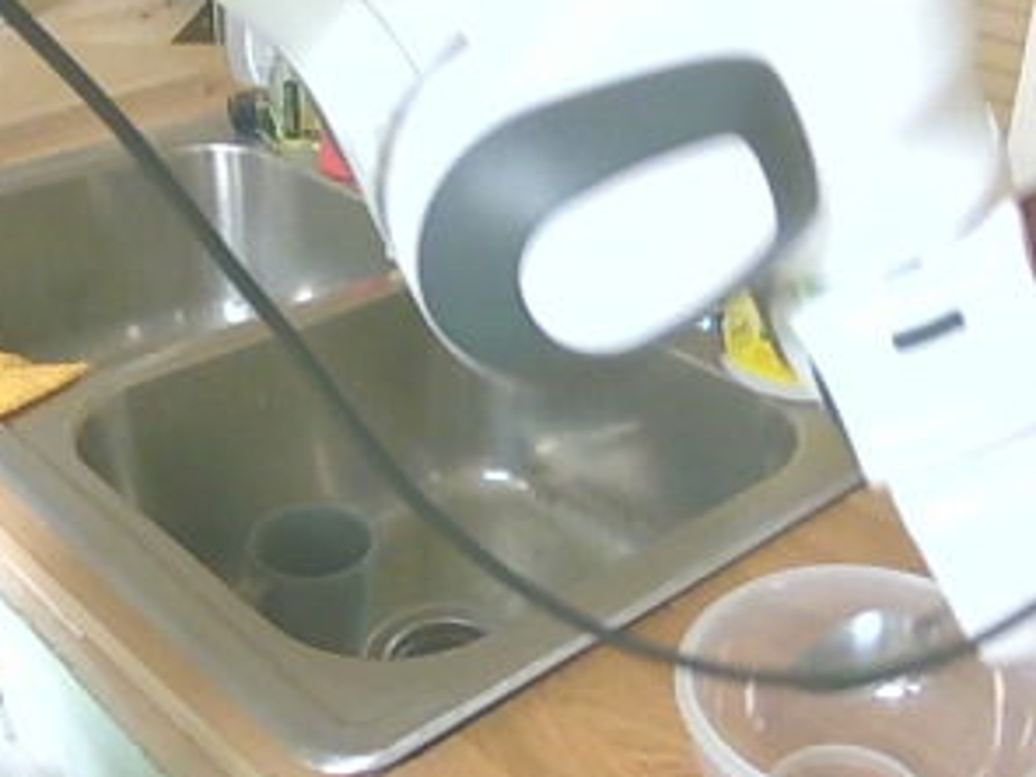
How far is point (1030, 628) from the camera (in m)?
0.420
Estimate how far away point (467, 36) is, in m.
0.391
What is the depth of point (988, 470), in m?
0.398
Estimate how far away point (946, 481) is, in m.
0.401
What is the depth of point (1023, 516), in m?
0.397
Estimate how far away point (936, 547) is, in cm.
40.4
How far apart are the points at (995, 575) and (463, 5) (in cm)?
23.4
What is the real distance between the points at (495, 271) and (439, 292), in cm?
2.0
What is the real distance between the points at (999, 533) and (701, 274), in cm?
12.0
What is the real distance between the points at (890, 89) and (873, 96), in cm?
0.5
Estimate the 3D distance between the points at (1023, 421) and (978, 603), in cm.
6.1
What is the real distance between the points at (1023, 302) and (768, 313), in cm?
7.8
